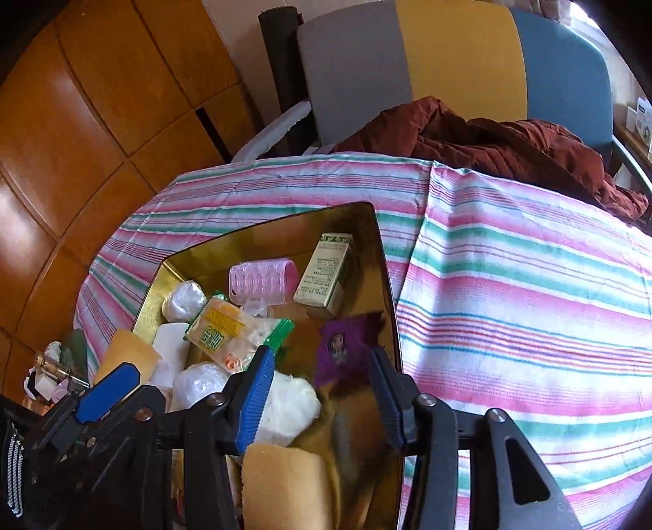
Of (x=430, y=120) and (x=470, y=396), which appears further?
(x=430, y=120)

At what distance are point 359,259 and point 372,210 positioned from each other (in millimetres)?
52

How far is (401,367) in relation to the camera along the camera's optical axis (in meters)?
0.12

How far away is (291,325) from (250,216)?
238 millimetres

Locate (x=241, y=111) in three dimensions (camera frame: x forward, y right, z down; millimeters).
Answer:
(1015, -406, -891)

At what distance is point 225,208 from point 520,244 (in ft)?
1.42

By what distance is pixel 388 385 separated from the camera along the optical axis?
8.9 cm

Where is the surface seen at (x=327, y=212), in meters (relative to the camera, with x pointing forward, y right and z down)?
(0.223, 0.007, -0.066)

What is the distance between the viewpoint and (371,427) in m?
0.16

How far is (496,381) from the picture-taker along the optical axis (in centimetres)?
14.1

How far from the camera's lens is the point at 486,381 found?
0.14 m

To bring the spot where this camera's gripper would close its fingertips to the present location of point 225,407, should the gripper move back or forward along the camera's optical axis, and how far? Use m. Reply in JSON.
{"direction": "back", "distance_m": 0.056}

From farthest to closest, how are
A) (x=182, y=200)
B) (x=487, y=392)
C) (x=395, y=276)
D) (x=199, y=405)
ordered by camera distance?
(x=182, y=200) > (x=395, y=276) > (x=487, y=392) > (x=199, y=405)

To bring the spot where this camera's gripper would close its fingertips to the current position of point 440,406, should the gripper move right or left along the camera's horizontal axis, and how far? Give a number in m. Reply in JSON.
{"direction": "right", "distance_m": 0.040}

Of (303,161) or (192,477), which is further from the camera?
(303,161)

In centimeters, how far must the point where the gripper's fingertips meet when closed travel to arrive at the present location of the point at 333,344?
4.1

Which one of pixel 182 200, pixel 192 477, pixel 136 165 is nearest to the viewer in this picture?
pixel 192 477

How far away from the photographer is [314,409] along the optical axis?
0.15 m

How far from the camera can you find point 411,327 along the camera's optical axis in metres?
0.19

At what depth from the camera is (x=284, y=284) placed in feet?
0.72

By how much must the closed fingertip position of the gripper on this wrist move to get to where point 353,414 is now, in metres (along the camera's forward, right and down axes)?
(0.037, 0.023, 0.059)

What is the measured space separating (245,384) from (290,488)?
6.9cm

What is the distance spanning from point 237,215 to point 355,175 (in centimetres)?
19.1

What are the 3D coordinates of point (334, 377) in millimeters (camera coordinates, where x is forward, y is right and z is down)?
(166, 10, 65)

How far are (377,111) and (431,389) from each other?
2.745ft

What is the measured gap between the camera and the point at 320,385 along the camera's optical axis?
0.607 feet

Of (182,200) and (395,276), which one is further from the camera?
(182,200)
